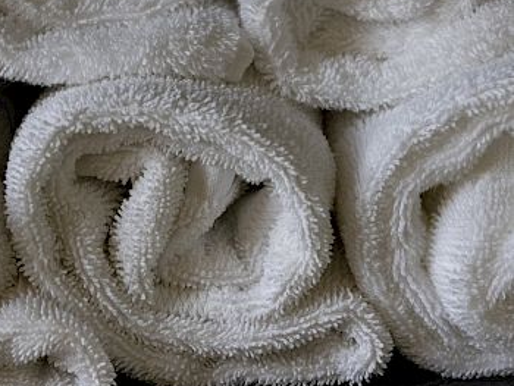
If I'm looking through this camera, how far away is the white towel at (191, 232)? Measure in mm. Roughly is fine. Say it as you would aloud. Five hundred five millimetres.
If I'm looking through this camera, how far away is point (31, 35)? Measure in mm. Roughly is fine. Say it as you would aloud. Four hundred ninety-three millimetres.
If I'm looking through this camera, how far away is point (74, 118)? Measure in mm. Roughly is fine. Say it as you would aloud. Four hundred eighty-four millimetres.
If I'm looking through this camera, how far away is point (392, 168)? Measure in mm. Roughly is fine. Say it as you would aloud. Four hundred eighty-nine millimetres.
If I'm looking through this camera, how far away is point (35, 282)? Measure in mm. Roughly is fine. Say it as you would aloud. Five hundred three millimetres.
